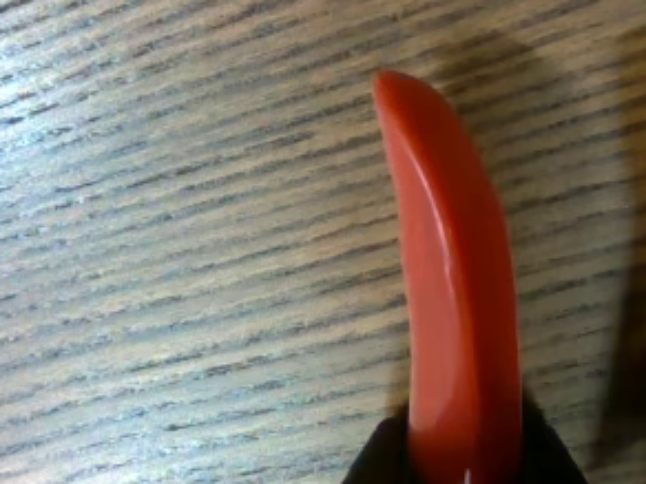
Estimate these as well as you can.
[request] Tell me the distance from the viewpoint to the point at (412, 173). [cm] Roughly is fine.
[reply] 7cm.
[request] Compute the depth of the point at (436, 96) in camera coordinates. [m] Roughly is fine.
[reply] 0.07m.
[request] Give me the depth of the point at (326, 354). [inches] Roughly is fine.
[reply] 4in.
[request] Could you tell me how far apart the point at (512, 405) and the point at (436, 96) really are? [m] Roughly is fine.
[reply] 0.03m.
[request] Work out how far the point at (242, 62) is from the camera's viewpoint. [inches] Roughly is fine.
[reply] 3in.
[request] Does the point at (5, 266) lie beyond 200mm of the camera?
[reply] No.
